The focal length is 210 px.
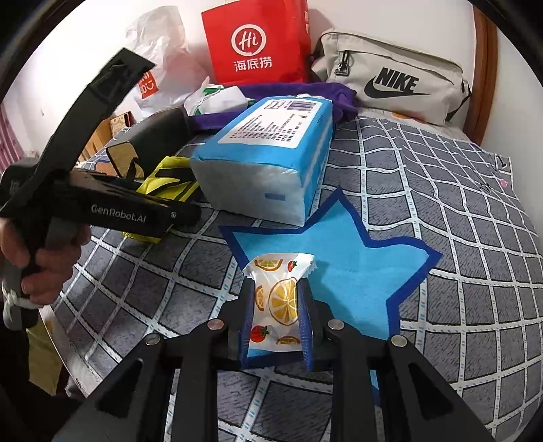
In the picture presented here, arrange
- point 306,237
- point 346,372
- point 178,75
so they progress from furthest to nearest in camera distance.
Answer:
point 178,75 → point 306,237 → point 346,372

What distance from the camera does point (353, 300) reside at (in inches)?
4.47

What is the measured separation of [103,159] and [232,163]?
17.36 inches

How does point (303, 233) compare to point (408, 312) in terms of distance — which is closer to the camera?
point (408, 312)

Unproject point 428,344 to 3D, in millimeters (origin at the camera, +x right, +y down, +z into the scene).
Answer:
(90, 67, 85)

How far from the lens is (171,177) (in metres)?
0.192

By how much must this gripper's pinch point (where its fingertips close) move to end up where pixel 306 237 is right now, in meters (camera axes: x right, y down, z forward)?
(0.021, -0.032, 0.021)

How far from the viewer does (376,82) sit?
30.1cm

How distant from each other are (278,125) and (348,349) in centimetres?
16.0

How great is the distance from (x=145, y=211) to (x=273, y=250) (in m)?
0.089

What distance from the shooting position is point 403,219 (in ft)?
0.467

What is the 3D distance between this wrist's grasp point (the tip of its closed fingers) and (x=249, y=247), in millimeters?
38

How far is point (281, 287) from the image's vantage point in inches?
4.67

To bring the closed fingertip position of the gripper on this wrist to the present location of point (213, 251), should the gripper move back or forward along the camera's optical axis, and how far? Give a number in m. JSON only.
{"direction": "forward", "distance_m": 0.021}

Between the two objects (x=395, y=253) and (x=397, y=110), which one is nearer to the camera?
(x=395, y=253)

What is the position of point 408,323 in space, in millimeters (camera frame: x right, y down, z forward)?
(78, 54, 96)

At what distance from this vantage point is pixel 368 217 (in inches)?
6.16

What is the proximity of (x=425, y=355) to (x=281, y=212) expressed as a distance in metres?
0.139

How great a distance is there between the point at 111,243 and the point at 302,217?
0.194 meters

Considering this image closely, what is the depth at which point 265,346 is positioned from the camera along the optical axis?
10.4 cm

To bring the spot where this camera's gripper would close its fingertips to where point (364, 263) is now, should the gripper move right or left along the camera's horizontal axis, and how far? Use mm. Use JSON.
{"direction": "right", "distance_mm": 58}

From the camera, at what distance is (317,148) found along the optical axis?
0.155 metres

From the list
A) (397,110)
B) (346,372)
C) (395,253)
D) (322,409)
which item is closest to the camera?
(346,372)

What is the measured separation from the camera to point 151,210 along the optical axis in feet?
0.368

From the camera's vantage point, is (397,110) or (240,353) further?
(397,110)

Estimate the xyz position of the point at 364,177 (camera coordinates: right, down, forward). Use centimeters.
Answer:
(8.8, -5.4, 19.0)

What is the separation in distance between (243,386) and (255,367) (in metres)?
0.013
